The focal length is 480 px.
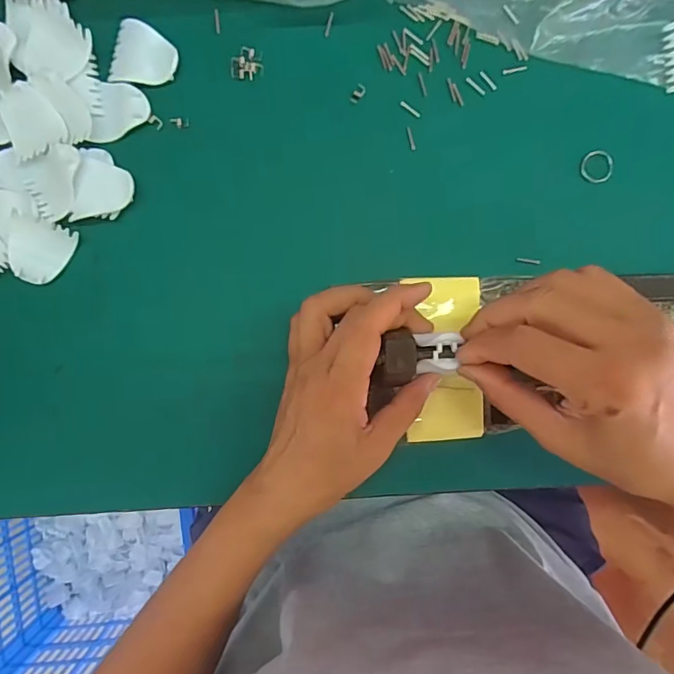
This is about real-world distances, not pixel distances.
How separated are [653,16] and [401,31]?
16.5cm

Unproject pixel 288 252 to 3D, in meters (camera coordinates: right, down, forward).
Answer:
(-0.037, -0.063, 0.373)

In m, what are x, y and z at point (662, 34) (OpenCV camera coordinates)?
(0.208, -0.192, 0.336)

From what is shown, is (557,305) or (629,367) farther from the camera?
(557,305)

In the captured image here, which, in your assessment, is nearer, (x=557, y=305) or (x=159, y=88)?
(x=557, y=305)

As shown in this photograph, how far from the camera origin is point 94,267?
33.7 cm

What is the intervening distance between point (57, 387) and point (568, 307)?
0.336 metres

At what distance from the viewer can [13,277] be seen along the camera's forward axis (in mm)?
322

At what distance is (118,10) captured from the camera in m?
0.337

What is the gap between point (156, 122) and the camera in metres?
0.334

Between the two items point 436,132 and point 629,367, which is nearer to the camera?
point 629,367

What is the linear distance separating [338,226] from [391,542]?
0.791 feet

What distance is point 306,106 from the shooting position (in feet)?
1.124

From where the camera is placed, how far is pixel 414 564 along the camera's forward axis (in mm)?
339

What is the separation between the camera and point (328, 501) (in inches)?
11.09

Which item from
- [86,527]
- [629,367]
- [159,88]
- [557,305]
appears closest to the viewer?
[629,367]

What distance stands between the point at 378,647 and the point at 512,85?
357 mm

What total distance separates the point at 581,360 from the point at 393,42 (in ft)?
0.825

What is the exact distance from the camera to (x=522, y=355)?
231 mm

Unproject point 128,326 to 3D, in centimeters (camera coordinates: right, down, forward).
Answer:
(-15.5, -0.7, 35.5)

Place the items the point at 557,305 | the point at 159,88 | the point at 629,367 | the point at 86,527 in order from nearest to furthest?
the point at 629,367 < the point at 557,305 < the point at 159,88 < the point at 86,527

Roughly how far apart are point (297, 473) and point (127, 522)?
78.2 cm

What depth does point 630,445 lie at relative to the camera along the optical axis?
0.728ft
